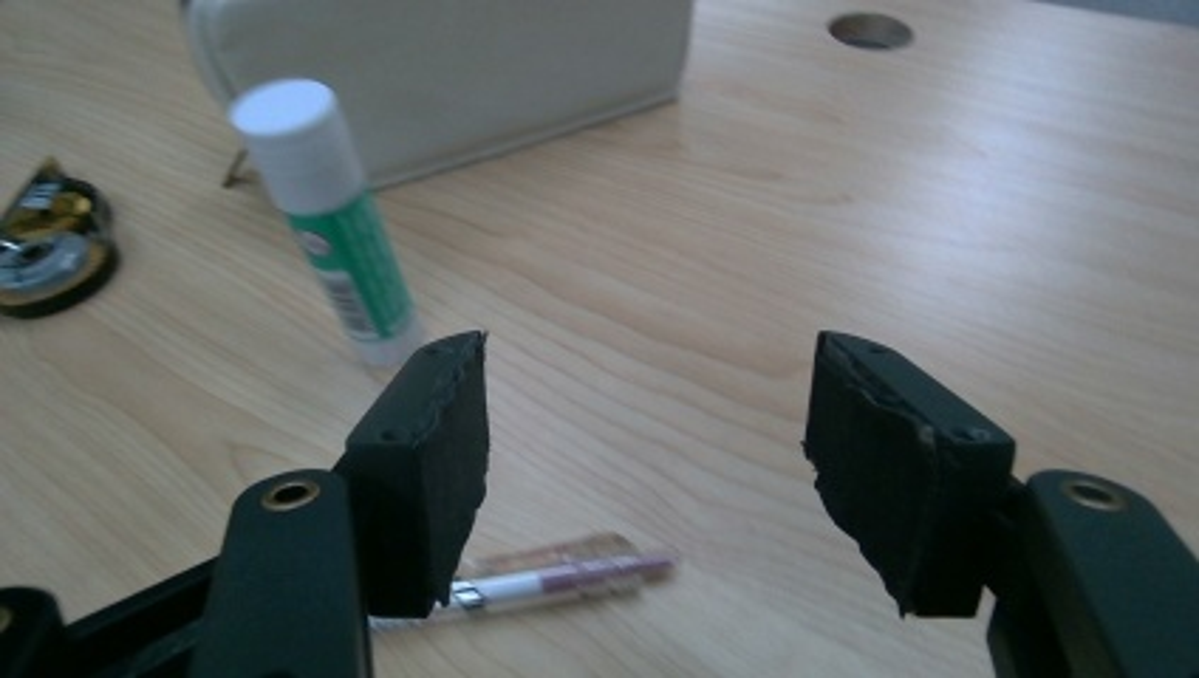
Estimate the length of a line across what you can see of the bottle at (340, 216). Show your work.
True span ≈ 2.3 cm
Edges: (298, 239), (371, 201)
Apparent span = √((371 - 298)² + (239 - 201)²) = 82 px
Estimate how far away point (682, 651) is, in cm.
16.0
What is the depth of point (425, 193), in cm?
28.2
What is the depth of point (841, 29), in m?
0.37
